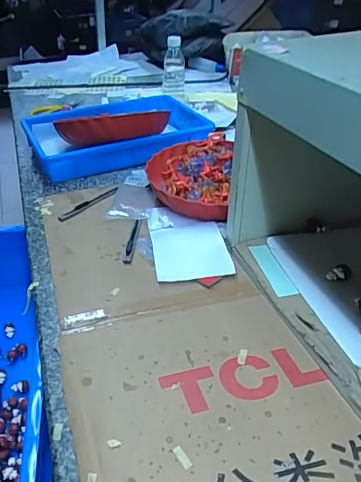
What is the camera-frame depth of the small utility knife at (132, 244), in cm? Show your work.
Edges: (138, 219), (125, 263)
Actual size across the line of sight ≈ 6.9 cm
Apparent size = √((138 - 125)² + (263 - 219)²) = 46 px
Focal length ≈ 440 px
Distance = focal length · actual size / apparent size = 440 · 6.9 / 46 = 66.0 cm
